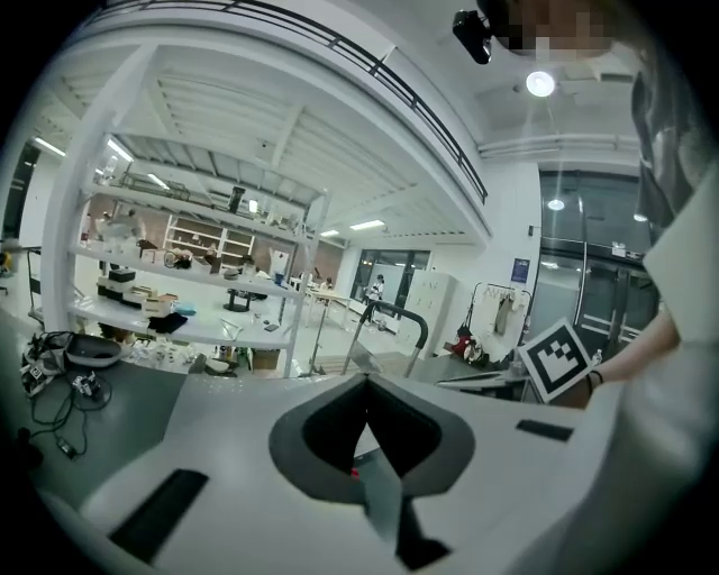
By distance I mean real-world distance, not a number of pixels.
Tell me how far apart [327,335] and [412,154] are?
10.835 feet

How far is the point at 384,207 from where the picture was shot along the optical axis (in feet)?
9.772

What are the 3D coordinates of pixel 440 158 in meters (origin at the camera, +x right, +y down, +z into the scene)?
(0.944, -1.578, 1.658)

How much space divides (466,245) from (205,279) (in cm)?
433.4

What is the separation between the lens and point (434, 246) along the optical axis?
4.090m

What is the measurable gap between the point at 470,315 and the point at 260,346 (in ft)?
11.173

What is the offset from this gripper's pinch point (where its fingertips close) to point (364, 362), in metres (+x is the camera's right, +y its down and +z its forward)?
(0.001, 0.414, 0.912)

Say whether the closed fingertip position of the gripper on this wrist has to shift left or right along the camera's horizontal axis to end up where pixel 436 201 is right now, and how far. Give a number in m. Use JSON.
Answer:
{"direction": "right", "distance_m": 1.094}

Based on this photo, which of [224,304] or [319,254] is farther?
[319,254]

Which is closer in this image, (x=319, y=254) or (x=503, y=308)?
(x=503, y=308)

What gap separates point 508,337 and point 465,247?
2.094m

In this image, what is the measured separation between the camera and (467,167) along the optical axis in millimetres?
2555

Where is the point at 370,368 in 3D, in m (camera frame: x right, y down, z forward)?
(0.043, 0.488, 0.969)

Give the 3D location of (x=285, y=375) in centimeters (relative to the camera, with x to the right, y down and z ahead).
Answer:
(-66.3, 75.2, 129.3)

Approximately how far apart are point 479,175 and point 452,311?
3267 millimetres

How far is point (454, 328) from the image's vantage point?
335.6 centimetres

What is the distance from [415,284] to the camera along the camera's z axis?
12.635 feet

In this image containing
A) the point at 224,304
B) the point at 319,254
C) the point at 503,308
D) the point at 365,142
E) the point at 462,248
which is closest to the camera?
the point at 365,142

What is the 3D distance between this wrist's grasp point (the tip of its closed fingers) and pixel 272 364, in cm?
177.0

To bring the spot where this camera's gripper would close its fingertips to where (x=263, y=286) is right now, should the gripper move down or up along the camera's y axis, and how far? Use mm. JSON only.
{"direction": "up", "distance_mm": 65}

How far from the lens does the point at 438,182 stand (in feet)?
5.879

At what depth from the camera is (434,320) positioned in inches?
131.87

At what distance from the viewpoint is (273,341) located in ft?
4.029

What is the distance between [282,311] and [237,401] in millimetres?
1143

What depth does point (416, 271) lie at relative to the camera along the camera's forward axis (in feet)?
12.752

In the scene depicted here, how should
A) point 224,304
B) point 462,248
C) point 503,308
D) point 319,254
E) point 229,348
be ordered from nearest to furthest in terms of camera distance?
1. point 229,348
2. point 503,308
3. point 224,304
4. point 462,248
5. point 319,254

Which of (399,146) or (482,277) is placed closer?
(399,146)
